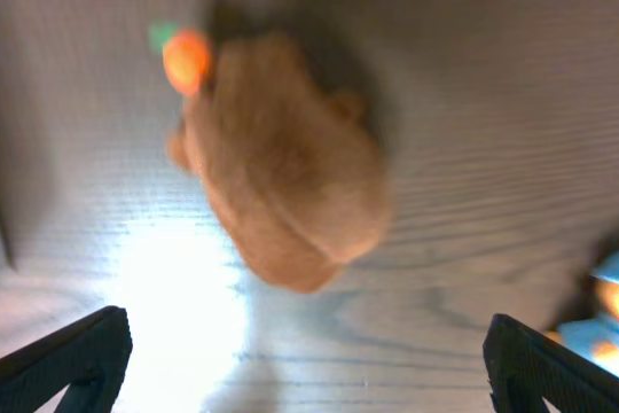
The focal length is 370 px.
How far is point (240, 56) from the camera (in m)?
0.150
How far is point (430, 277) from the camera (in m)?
0.245
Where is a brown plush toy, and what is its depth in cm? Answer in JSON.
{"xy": [277, 148], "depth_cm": 13.8}
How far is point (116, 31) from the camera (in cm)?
19.0
